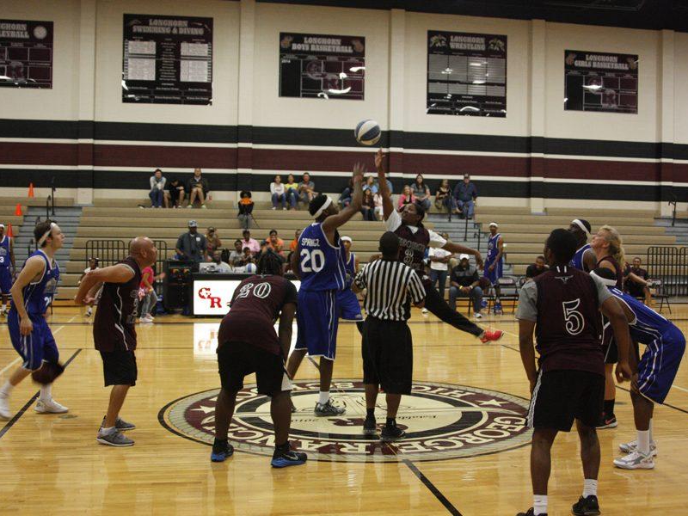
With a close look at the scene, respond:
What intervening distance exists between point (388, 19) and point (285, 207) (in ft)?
23.0

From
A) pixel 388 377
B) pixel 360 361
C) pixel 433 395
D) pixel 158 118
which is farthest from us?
pixel 158 118

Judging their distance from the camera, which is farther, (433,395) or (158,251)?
(158,251)

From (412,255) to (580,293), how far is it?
278cm

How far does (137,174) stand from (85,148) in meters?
1.66

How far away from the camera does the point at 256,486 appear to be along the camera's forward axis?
4.95m

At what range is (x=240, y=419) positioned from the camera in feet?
22.2

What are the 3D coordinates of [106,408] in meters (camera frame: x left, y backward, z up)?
(2.35, -7.26, -1.48)

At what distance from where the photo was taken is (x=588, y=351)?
4.32 meters

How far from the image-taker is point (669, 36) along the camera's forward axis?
25.0 metres

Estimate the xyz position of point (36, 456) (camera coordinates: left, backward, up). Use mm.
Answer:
(2364, -5659, -1525)

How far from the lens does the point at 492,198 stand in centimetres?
2419

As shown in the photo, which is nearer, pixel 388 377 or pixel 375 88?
pixel 388 377

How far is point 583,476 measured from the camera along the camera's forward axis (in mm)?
5222

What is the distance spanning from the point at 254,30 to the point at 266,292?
18891mm

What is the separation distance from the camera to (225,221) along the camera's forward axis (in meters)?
21.1

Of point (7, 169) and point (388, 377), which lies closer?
point (388, 377)

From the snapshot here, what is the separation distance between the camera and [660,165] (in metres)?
25.1

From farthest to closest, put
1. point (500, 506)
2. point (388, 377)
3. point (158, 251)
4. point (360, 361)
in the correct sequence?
point (158, 251) > point (360, 361) > point (388, 377) > point (500, 506)

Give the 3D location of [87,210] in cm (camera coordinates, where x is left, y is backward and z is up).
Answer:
(743, -2127, 138)

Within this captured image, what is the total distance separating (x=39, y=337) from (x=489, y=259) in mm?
12233

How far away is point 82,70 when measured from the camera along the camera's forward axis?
21885 millimetres

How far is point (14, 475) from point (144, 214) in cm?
1639
